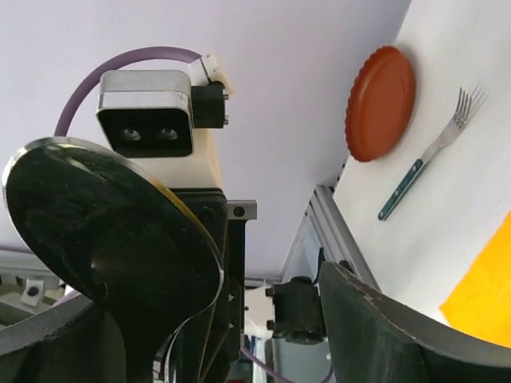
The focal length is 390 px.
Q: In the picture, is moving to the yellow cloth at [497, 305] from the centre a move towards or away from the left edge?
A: away from
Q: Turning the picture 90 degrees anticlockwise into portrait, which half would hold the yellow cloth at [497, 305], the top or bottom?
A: top
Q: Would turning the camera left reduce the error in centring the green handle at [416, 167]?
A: no
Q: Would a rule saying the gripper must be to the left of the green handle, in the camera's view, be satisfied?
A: yes
